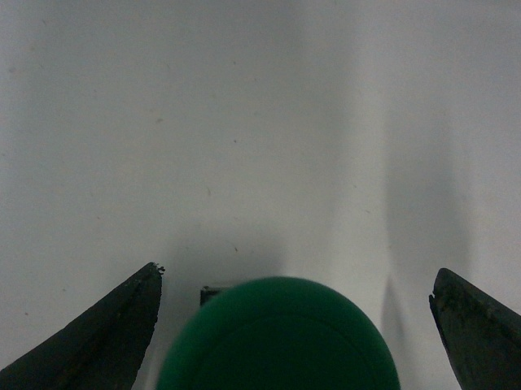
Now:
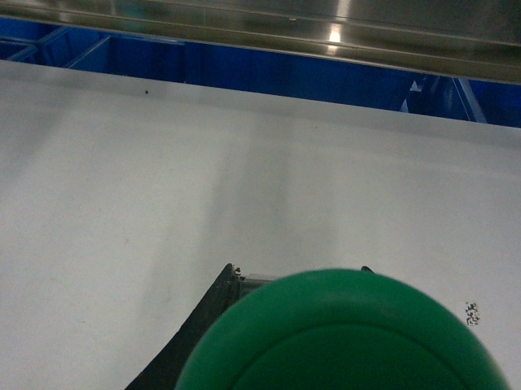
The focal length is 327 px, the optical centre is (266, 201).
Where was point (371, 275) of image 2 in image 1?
on the gripper
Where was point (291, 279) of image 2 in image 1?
on the gripper
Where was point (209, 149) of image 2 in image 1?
out of view
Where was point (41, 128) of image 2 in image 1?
out of view
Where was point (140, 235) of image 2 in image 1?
out of view
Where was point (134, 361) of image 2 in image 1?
out of view
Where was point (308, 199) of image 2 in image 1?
[232, 101]
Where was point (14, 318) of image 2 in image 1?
out of view
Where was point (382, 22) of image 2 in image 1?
out of view
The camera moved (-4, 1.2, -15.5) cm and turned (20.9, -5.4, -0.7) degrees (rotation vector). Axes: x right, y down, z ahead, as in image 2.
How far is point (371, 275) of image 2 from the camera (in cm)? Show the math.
Same point in image 1: it moves with the camera, so can't triangulate
Depth by eye ~ 6.6 cm
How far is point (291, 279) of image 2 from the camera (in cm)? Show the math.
Same point in image 1: it moves with the camera, so can't triangulate
Depth by eye ~ 6.7 cm
